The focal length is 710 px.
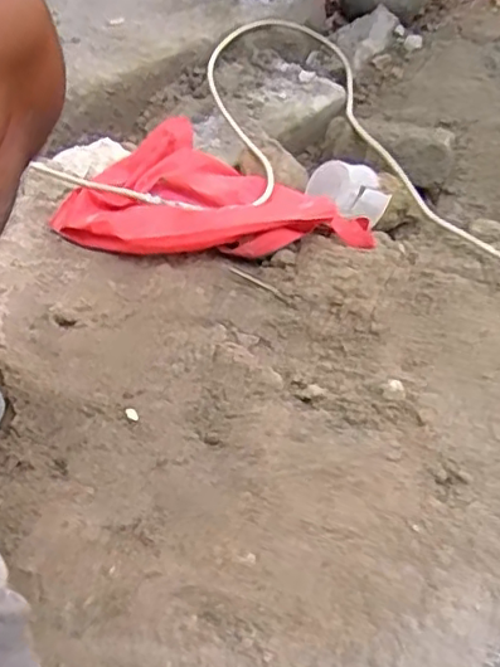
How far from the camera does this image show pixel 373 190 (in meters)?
1.067

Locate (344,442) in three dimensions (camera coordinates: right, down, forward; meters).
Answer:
(0.093, 0.108, 0.714)

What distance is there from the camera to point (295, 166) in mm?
1144

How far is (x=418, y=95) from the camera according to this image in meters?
1.346

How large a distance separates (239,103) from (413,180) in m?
0.337

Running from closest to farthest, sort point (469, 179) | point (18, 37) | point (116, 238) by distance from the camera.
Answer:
point (18, 37), point (116, 238), point (469, 179)

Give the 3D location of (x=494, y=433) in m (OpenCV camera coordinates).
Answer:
(0.248, 0.103, 0.748)

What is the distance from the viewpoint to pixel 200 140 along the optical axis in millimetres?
1200

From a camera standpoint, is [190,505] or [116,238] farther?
[116,238]

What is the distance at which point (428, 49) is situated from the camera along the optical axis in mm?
1383

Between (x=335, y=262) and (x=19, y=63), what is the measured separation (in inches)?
20.68

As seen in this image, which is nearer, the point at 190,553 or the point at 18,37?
the point at 18,37

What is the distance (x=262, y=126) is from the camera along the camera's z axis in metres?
1.203

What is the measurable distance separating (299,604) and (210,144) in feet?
2.647

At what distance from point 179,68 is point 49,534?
3.032 feet

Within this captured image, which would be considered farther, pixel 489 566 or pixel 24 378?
pixel 24 378

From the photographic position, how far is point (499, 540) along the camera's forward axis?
2.121 feet

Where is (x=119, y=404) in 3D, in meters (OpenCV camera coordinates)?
(-0.141, 0.076, 0.749)

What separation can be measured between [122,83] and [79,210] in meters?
0.361

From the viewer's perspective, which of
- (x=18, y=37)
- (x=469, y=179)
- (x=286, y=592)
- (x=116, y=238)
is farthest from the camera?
(x=469, y=179)

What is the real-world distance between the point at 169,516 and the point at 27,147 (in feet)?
1.154

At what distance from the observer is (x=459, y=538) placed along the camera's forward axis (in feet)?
2.116

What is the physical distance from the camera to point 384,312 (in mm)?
890
